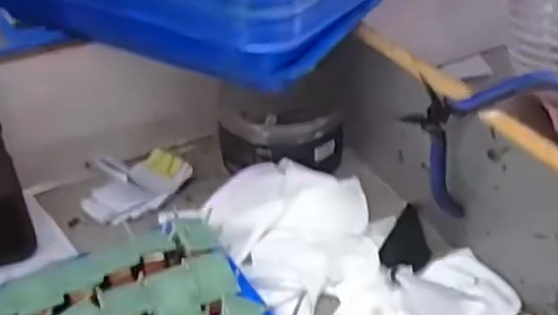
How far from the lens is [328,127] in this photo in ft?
1.83

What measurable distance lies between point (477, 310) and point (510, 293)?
0.09m

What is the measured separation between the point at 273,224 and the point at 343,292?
8.0 cm

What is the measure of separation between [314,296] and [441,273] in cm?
9.4

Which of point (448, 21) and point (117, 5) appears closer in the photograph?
point (117, 5)

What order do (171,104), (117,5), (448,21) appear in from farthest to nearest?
(448,21) → (171,104) → (117,5)

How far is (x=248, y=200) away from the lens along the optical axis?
0.49 m

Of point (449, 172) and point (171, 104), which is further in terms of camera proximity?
point (171, 104)

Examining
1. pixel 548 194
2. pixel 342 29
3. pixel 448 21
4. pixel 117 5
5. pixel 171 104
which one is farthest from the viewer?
pixel 448 21

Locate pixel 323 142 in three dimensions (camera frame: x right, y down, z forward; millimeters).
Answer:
(39, -13, 543)

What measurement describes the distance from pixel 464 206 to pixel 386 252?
0.219ft

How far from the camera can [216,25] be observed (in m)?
0.40

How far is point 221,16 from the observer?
39.6cm

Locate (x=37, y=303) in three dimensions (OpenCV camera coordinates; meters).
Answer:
(-0.161, 0.097, 0.406)

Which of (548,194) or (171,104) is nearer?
(548,194)

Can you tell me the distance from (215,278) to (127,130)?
0.24 metres

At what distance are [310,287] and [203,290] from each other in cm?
8.5

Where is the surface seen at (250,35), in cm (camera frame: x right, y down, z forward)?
(-1.8, -7.7, 39.4)

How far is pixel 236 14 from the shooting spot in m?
0.39

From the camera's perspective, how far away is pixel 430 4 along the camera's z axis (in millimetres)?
657

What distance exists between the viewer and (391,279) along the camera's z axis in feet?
1.48

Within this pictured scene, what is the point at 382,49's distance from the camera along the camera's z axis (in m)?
0.51

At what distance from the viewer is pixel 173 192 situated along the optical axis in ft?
1.81
